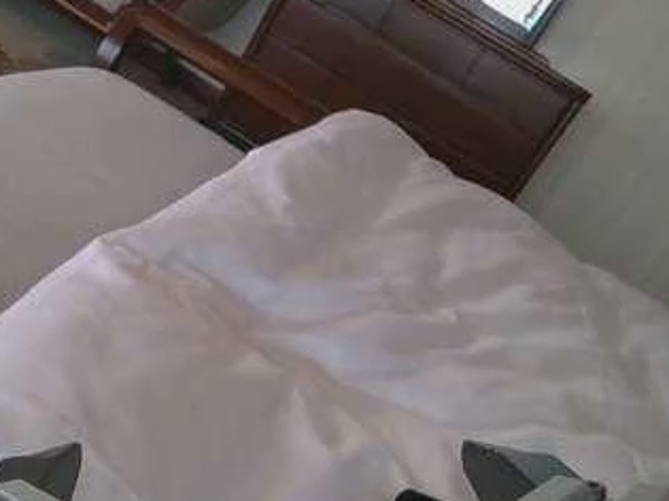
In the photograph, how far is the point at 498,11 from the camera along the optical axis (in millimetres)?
3454

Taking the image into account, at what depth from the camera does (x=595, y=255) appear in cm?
366.4

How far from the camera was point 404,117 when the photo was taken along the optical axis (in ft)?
10.309

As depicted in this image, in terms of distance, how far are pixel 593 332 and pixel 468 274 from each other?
20.0cm

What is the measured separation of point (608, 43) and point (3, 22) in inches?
92.14

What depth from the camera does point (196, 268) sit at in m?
0.638

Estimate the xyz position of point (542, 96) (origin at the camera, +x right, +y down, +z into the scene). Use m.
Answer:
(0.722, -0.540, 3.062)

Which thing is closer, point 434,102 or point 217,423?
point 217,423

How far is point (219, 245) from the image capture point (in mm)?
680

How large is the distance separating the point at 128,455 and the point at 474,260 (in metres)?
0.821

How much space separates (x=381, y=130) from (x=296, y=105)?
0.839ft

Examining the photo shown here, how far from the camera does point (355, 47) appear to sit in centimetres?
310.6

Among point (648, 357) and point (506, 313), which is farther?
point (648, 357)

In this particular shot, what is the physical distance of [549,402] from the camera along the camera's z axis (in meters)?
0.811

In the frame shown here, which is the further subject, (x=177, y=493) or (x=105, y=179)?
(x=105, y=179)

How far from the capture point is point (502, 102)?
3084mm

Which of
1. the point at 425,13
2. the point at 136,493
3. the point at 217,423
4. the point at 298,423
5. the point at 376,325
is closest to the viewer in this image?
the point at 136,493

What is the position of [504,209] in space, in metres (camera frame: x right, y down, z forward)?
(0.297, -0.073, 1.537)

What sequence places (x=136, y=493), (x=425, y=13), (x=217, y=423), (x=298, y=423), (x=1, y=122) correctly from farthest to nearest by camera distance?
(x=425, y=13), (x=1, y=122), (x=298, y=423), (x=217, y=423), (x=136, y=493)

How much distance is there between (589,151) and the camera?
3566 millimetres

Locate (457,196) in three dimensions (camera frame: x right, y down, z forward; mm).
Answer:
(198, -88, 1408)

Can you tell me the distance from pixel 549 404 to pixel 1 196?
24.90 inches

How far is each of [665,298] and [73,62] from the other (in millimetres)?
2580
